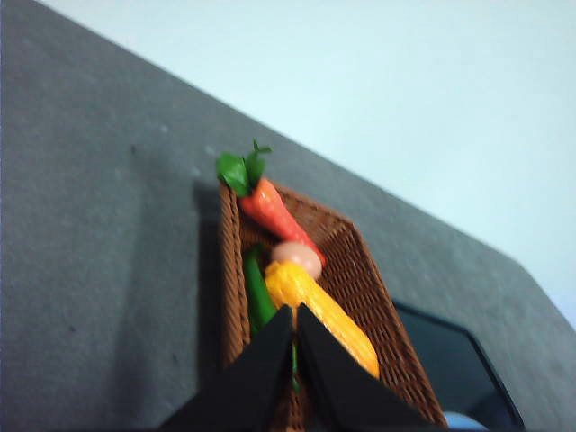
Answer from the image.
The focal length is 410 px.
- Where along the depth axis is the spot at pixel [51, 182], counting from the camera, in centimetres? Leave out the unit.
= 36.1
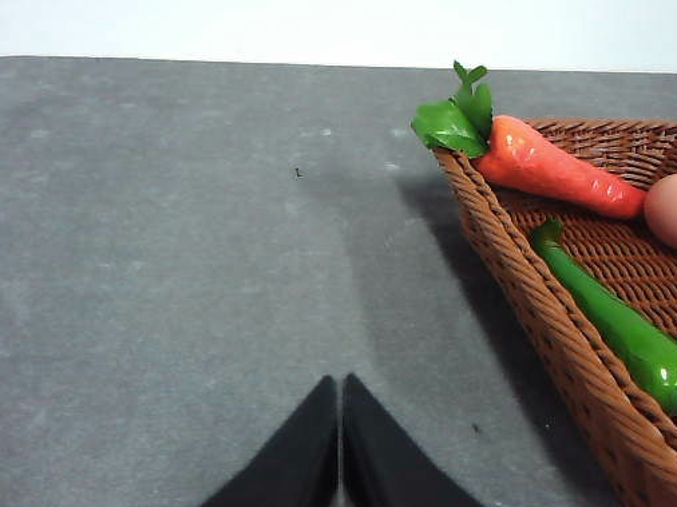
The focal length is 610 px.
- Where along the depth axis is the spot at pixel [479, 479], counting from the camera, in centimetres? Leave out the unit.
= 24.7
